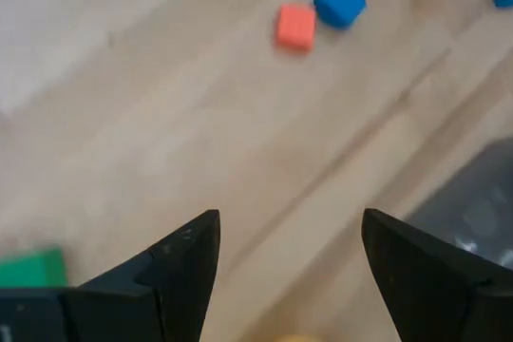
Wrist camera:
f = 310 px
Query: The gripper should point straight at the red block at 295,28. How far must it move in each in-plane direction? Reply in plain English.
Result: Roughly 0.7 inches right and 3.2 inches up.
Query: How far laterally do the gripper fingers have to travel to be aligned with the green block at 11,269? Reply in plain English.
Result: 6.3 inches left, approximately.
Query: How far away along the pointing direction is the green block at 11,269 from the gripper fingertips? Reply in plain English.
Result: 2.2 inches forward.
